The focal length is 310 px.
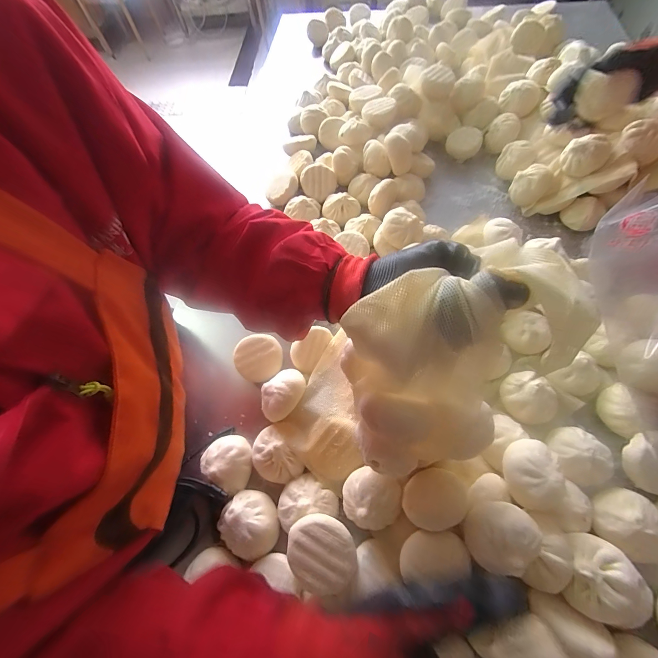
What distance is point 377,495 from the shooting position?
37.4 cm

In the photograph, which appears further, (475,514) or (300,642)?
(475,514)

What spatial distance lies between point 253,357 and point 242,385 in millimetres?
62

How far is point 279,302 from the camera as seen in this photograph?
28.3cm

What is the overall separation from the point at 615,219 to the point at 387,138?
42.1 centimetres

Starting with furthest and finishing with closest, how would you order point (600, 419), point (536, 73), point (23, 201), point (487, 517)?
point (536, 73) → point (600, 419) → point (487, 517) → point (23, 201)

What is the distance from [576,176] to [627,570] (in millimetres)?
609

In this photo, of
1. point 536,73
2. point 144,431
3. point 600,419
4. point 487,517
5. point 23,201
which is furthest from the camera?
point 536,73

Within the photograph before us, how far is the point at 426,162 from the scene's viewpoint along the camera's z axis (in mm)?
684

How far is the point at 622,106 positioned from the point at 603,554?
0.617m

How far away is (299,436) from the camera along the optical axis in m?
0.437

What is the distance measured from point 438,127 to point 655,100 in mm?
372

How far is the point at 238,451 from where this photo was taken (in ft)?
1.438

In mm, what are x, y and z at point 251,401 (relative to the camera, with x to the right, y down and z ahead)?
(-127, 119, 507)

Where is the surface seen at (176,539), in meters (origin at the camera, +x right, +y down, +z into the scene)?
(-0.194, 0.269, 0.396)

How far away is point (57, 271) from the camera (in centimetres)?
17.3

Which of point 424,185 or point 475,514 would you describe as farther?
point 424,185

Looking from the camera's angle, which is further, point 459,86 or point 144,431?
point 459,86

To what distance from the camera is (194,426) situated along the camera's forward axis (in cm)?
49.5

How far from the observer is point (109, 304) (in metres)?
0.210

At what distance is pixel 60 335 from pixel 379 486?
13.80 inches

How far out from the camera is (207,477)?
0.418 m

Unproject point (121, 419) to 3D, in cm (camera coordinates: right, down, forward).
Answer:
(-13.7, 5.9, 20.4)
